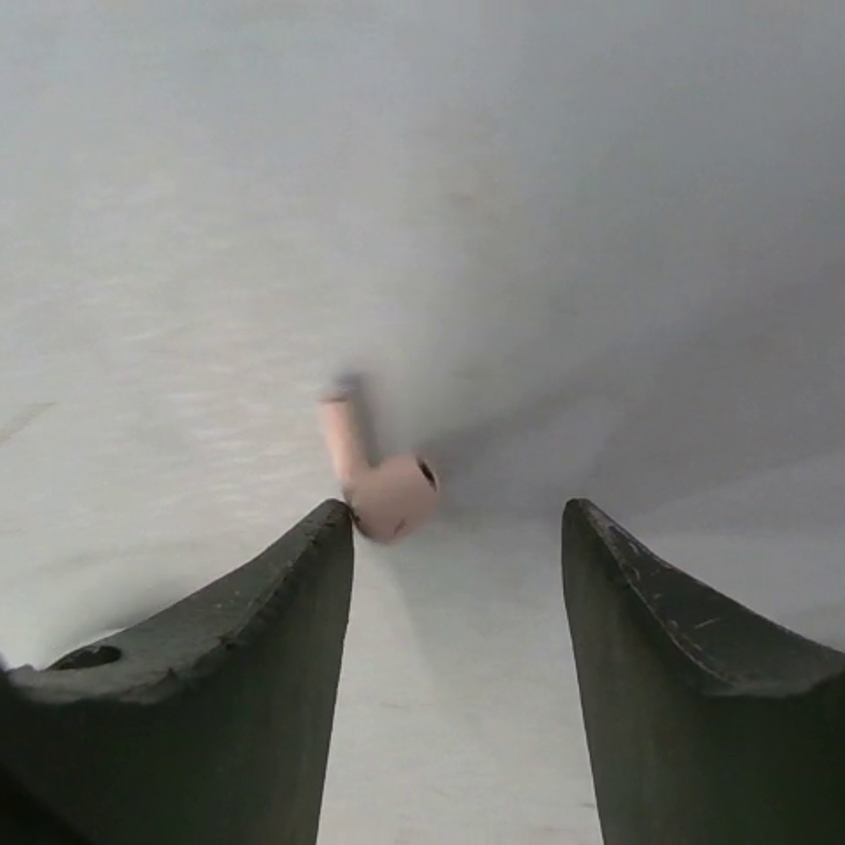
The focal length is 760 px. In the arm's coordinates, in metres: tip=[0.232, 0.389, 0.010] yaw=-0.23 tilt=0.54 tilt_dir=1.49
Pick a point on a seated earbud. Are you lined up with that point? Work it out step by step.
Seated earbud: pixel (391, 492)
Going straight down, the gripper lands at: (454, 508)
Offset right in the image ≈ -0.012 m
Offset up in the image ≈ 0.004 m
Image right, in the arm's axes = (cos(yaw), sin(yaw)) = (cos(-0.23), sin(-0.23)) = (0.974, -0.228)
Image up, in the arm's axes = (-sin(yaw), cos(yaw)) = (0.228, 0.974)
Move = offset right × image right + offset up × image up = -0.012 × (0.974, -0.228) + 0.004 × (0.228, 0.974) = (-0.011, 0.007) m
Target = tip + move = (0.232, 0.389) + (-0.011, 0.007) = (0.221, 0.396) m
Distance to move = √((-0.011)² + 0.007²) = 0.013 m
Lined up (within 0.02 m)? 0.013 < 0.02, so yes
